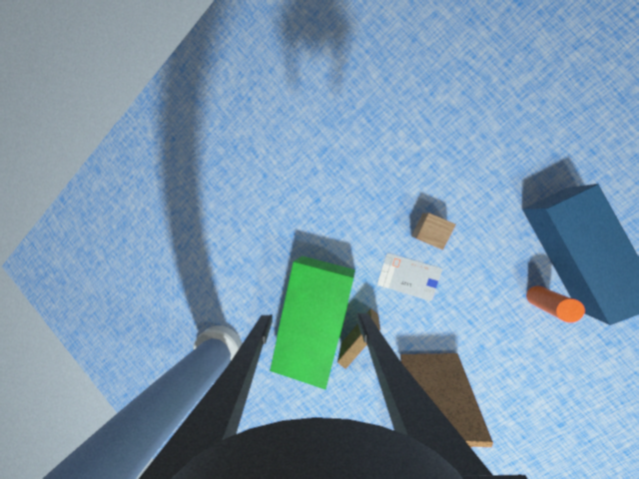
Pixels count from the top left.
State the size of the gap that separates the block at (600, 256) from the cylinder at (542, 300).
2.1 cm
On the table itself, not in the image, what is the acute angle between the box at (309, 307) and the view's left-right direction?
77 degrees
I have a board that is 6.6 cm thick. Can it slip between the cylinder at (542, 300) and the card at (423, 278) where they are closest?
yes
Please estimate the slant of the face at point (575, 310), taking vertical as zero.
90 degrees
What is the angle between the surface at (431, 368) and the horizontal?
65 degrees
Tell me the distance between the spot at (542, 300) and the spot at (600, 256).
8.1 cm
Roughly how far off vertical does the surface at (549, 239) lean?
0 degrees
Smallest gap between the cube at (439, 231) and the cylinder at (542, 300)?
14.3 cm
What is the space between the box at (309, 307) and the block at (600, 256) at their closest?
25.2 cm
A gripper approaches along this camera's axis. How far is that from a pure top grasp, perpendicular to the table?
11 degrees
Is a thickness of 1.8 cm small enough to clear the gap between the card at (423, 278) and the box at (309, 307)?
yes
